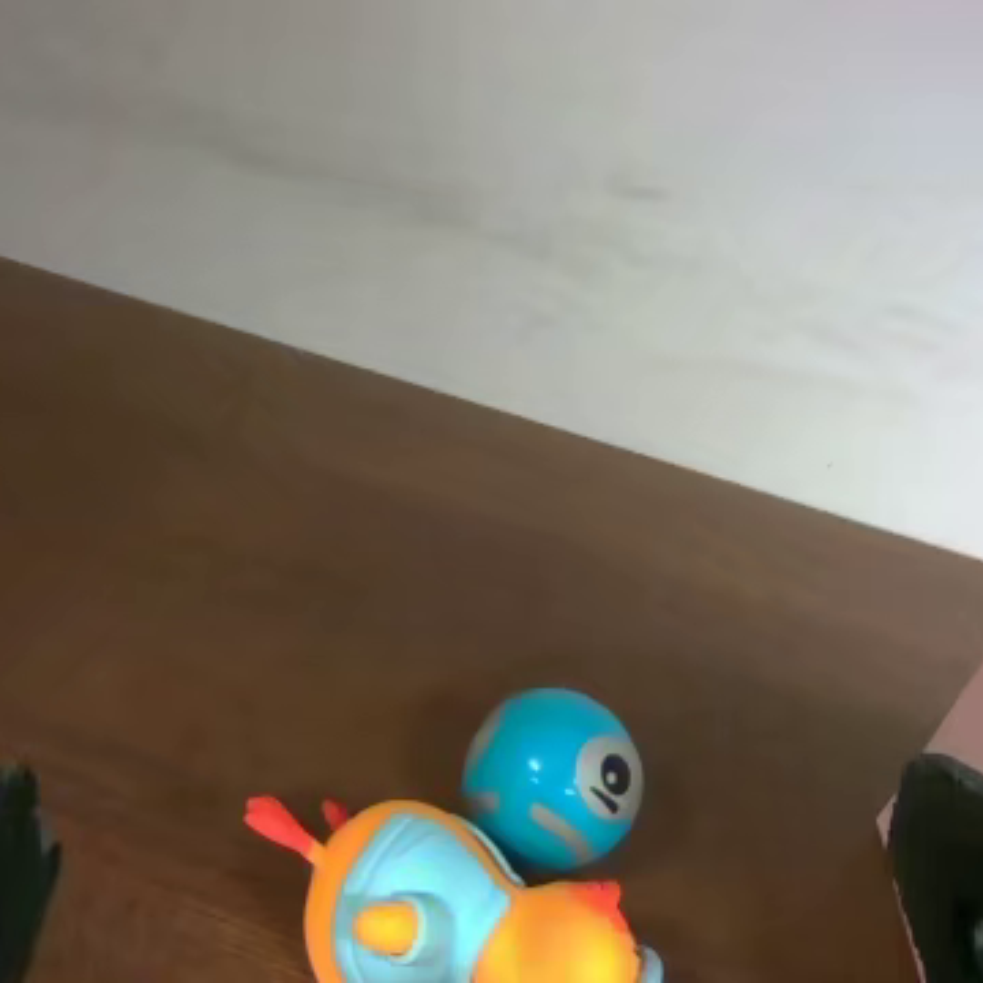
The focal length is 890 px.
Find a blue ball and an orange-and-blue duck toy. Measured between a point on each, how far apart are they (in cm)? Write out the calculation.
Blue ball: pixel (552, 763), depth ≈ 27.2 cm
Orange-and-blue duck toy: pixel (427, 916), depth ≈ 22.0 cm
Gap across the image ≈ 4.2 cm
Depth gap = 27.2 - 22.0 = 5.2 cm
Distance = √(gap across the image² + depth gap²) = √(4.2² + 5.2²) = 6.7 cm
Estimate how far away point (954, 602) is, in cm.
53.9
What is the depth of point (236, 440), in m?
0.506
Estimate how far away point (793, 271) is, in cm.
55.8
